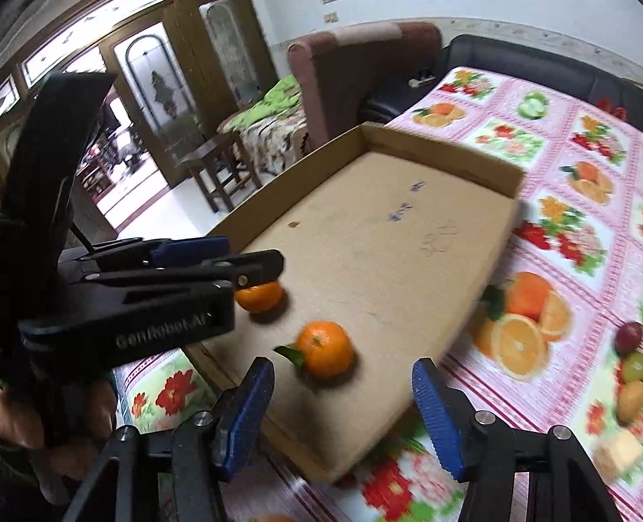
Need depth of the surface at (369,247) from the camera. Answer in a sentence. The surface at (369,247) lies at roughly 23.1 cm from the camera.
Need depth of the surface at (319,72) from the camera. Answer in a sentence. The surface at (319,72) lies at roughly 105.3 cm from the camera.
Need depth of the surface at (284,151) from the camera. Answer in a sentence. The surface at (284,151) lies at roughly 166.5 cm from the camera.
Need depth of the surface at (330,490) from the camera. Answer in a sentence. The surface at (330,490) lies at roughly 12.2 cm from the camera.
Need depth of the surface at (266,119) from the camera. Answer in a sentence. The surface at (266,119) lies at roughly 189.6 cm from the camera.
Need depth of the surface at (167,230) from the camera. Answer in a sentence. The surface at (167,230) lies at roughly 206.8 cm from the camera.
